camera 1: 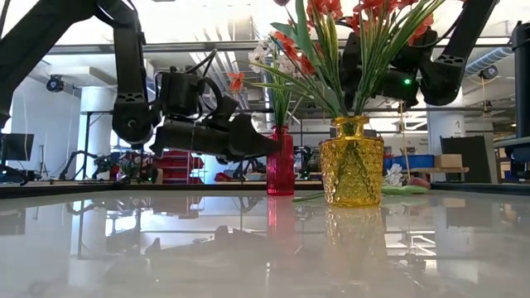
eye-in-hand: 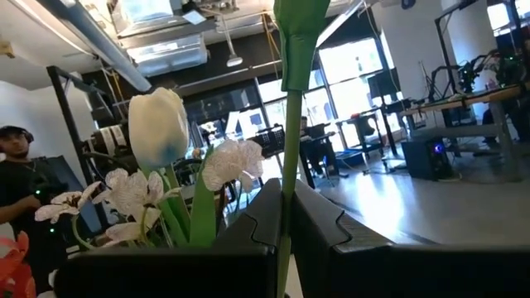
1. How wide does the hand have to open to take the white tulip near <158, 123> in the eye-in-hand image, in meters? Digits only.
0.034
